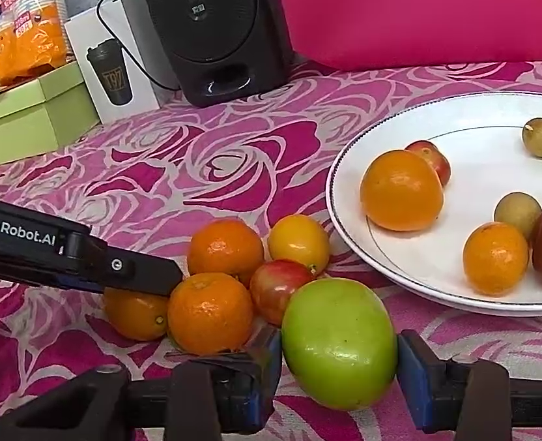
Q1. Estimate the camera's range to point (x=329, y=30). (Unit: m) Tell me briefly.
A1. Around 0.43 m.

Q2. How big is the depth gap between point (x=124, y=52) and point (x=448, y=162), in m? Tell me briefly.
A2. About 0.24 m further away.

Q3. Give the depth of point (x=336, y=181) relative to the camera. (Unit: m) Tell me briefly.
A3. Around 0.27 m.

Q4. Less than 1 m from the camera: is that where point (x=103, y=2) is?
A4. Yes

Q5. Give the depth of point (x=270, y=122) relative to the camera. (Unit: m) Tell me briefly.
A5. 0.42 m, roughly.

